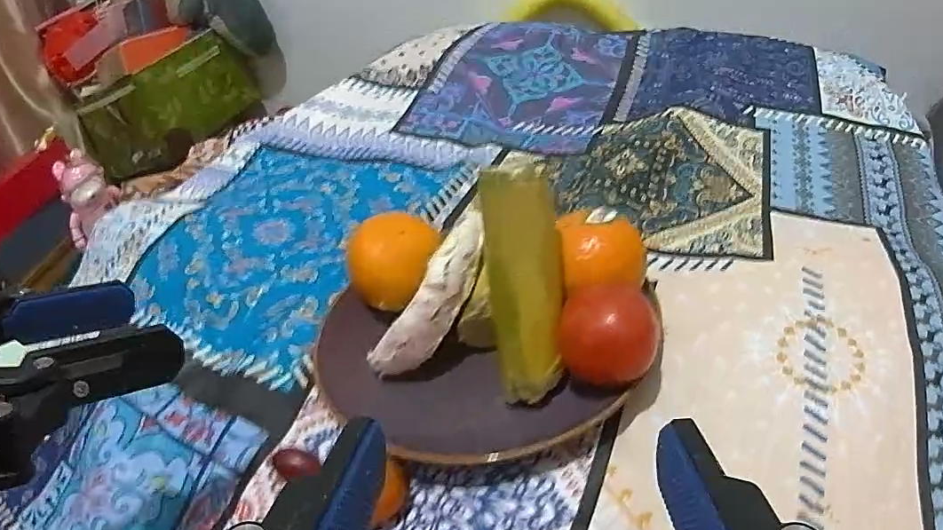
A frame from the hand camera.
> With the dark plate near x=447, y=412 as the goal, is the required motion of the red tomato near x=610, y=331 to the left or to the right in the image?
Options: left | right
left
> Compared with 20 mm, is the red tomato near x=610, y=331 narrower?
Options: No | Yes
No
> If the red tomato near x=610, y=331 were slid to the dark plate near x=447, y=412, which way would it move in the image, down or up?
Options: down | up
down
